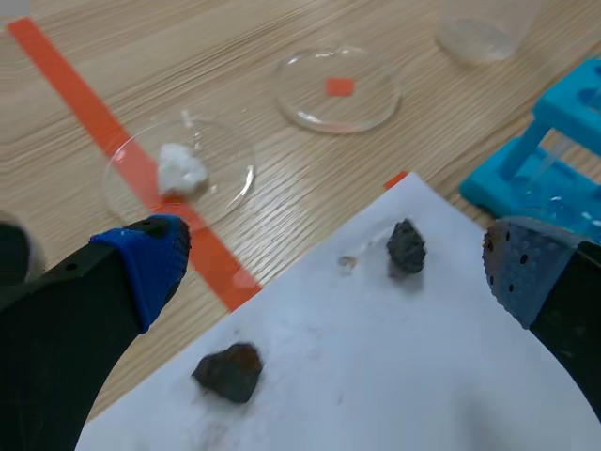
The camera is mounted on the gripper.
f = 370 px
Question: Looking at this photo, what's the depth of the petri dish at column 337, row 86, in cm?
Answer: 27.0 cm

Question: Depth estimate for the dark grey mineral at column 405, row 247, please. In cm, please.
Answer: 18.2 cm

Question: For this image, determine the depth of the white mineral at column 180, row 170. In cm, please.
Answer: 20.9 cm

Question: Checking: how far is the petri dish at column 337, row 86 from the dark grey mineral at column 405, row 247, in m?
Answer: 0.146 m

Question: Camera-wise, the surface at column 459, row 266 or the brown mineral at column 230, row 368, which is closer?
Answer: the brown mineral at column 230, row 368

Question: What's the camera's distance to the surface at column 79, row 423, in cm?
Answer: 7.2 cm

